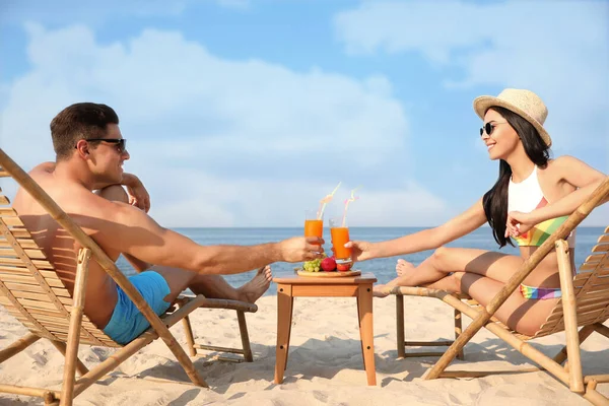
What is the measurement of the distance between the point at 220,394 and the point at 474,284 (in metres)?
1.64

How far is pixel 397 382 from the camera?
3.51m

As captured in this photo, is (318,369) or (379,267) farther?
(379,267)

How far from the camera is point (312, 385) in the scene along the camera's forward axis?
3.64 metres

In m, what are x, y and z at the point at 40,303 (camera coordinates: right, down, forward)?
(-1.31, 0.50, 2.94)

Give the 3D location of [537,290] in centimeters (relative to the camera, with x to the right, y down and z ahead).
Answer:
(131, 49, 334)

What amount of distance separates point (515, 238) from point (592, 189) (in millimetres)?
579

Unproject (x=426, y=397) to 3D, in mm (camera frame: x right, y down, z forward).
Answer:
(641, 1019, 3113)

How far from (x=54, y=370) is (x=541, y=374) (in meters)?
3.16

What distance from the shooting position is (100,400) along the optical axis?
126 inches

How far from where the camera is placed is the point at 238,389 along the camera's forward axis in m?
3.54

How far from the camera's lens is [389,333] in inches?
220

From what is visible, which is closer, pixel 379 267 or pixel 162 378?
pixel 162 378

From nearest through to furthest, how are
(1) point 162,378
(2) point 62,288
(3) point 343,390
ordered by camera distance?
(2) point 62,288 → (3) point 343,390 → (1) point 162,378

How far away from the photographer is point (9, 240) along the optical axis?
2.64m

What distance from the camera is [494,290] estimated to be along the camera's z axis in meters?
3.46

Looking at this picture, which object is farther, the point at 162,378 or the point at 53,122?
the point at 162,378

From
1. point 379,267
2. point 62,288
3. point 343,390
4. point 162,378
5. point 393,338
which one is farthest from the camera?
point 379,267

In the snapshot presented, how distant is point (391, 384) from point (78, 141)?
2.18 meters

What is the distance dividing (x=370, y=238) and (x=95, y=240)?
48.0 meters

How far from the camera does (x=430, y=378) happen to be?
3.54 meters

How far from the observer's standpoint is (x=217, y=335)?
5672 millimetres

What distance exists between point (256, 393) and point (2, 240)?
1468 mm
